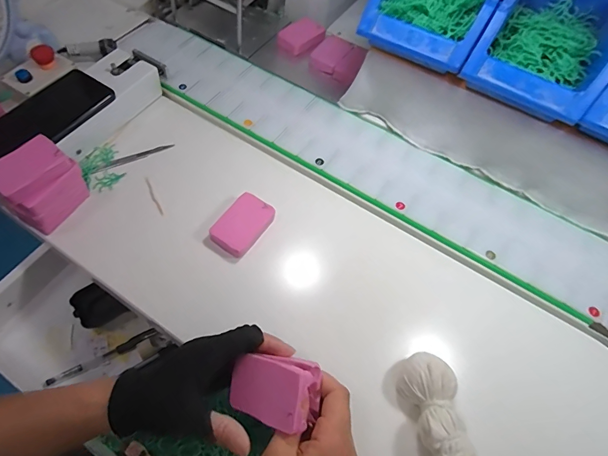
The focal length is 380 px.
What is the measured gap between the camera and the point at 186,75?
54.5 centimetres

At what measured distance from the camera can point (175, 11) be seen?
0.621 meters

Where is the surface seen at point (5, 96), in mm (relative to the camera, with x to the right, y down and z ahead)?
(-371, -164, 437)

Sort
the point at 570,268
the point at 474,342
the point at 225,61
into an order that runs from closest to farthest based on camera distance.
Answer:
1. the point at 570,268
2. the point at 225,61
3. the point at 474,342

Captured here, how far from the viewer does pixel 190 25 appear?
2.039 feet

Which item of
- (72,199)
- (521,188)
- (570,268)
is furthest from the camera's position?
(521,188)

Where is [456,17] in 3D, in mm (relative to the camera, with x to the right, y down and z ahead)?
(166, -232, 439)

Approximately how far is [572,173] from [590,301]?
0.147m

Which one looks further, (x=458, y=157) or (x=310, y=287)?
(x=310, y=287)

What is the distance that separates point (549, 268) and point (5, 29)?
744mm

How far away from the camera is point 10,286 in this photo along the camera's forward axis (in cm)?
41.5

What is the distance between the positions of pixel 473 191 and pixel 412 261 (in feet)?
0.949

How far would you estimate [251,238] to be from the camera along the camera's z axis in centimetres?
42.7

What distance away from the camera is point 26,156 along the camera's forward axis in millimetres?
366

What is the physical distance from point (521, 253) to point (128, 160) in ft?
1.601

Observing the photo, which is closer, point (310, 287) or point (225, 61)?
point (225, 61)

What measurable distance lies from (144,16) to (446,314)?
76.6 cm

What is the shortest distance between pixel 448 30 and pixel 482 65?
55mm

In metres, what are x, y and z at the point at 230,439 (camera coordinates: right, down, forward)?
(-0.055, 0.156, 0.277)

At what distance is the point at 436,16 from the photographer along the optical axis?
435mm

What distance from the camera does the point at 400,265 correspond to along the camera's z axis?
0.774m

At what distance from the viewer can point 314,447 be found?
0.271 m
